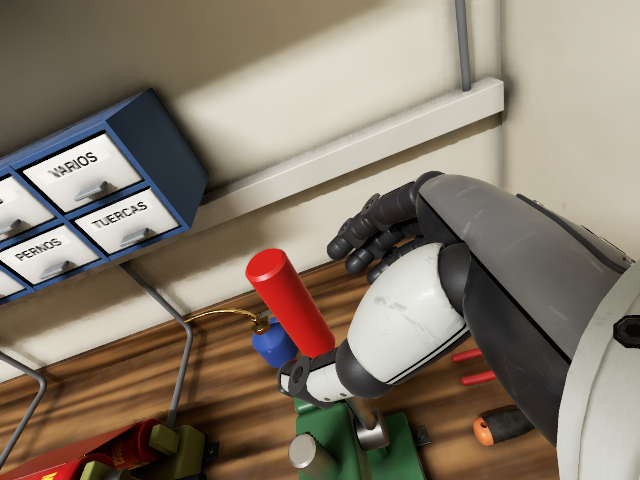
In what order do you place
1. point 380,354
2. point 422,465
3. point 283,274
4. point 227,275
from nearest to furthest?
point 380,354
point 283,274
point 422,465
point 227,275

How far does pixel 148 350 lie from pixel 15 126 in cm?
58.3

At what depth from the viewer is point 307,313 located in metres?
0.199

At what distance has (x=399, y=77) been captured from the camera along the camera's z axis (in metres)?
0.541

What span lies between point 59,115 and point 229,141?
26.2cm

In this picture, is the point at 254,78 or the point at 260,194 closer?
the point at 254,78

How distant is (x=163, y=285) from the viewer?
74.6 centimetres

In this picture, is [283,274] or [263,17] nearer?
[283,274]

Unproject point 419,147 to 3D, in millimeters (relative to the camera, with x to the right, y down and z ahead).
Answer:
(192, -179, 621)

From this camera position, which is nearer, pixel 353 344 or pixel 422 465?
pixel 353 344

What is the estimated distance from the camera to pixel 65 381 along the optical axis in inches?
34.87

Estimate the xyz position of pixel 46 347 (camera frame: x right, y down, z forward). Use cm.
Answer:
(-69.7, 27.4, 81.9)

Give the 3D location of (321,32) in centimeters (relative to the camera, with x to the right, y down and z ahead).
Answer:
(0.2, -31.6, 49.0)

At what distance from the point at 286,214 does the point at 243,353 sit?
338 millimetres

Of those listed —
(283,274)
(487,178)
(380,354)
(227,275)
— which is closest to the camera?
(380,354)

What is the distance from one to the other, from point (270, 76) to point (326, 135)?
13.5 centimetres

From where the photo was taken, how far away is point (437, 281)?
0.238 ft

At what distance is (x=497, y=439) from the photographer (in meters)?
0.441

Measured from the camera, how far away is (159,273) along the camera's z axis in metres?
0.724

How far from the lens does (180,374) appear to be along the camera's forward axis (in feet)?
2.312

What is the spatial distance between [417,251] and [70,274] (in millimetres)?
565

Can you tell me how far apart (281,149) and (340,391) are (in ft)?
1.777

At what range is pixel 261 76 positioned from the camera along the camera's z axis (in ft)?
1.690
